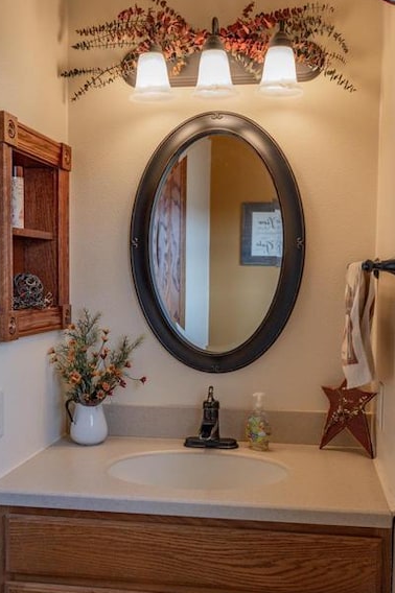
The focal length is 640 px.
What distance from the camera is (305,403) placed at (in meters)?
2.05

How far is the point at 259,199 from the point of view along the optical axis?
2041mm

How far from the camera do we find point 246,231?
205 cm

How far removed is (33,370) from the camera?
6.18ft

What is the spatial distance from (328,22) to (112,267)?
3.39 ft

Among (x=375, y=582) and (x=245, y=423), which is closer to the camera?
(x=375, y=582)

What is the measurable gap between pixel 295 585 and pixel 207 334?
832 millimetres

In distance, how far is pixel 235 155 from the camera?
2053 millimetres

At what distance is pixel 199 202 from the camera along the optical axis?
81.8 inches

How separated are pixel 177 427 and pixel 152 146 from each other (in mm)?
926

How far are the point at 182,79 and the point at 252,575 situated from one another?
4.86 ft

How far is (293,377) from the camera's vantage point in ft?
6.73

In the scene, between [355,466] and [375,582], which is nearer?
[375,582]

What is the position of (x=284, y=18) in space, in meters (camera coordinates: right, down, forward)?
(0.27, -0.85, 1.98)

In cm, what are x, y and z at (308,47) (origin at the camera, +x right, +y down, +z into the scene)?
(34, -76, 196)

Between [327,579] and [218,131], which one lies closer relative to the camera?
[327,579]

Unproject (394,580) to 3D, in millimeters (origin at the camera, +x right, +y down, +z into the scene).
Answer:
(448, 648, 1424)

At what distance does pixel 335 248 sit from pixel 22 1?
1157 millimetres

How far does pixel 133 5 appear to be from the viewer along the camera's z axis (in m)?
2.10

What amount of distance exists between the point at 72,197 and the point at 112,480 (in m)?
0.97

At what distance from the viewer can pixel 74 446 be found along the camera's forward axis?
1998 mm
